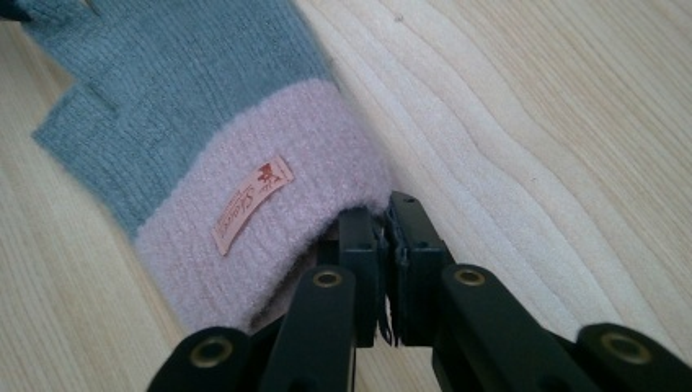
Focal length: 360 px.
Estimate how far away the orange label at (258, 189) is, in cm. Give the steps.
True size ≈ 3.1 cm
Opposite edges: (216, 238), (283, 162)
Apparent size = sqrt((283 - 216)^2 + (238 - 162)^2) = 101 px
Depth = focal length * true size / apparent size = 360 * 3.1 / 101 = 11.0 cm
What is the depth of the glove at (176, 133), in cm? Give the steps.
True size ≈ 10.2 cm
Opposite edges: (98, 196), (307, 30)
Apparent size = sqrt((307 - 98)^2 + (196 - 30)^2) = 267 px
Depth = focal length * true size / apparent size = 360 * 10.2 / 267 = 13.8 cm
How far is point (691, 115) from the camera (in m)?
0.150
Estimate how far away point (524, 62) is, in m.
0.153
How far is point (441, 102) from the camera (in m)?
0.150
